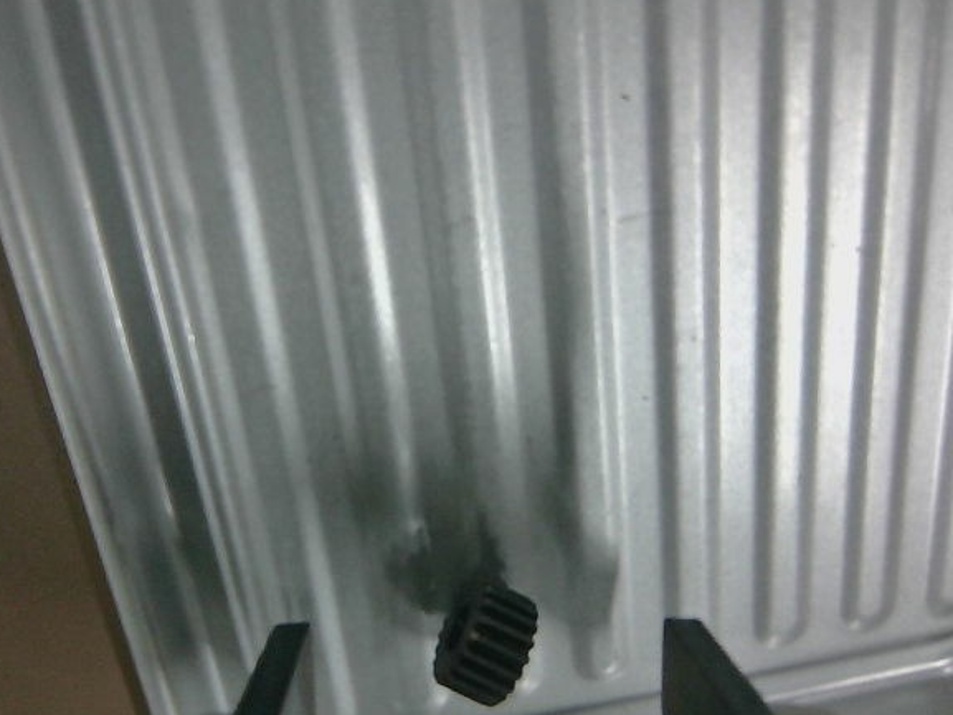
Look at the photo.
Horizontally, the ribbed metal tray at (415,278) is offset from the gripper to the left.
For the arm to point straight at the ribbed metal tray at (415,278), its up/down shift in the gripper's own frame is 8 centimetres up.
